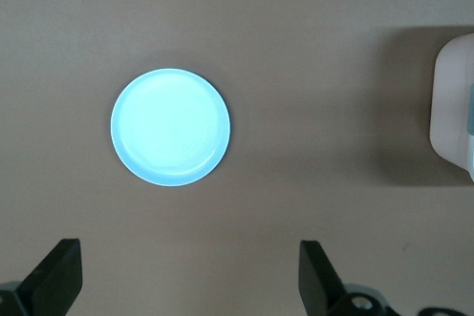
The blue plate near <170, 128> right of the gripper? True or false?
False.
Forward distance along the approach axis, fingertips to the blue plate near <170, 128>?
Something like 42.7 cm.
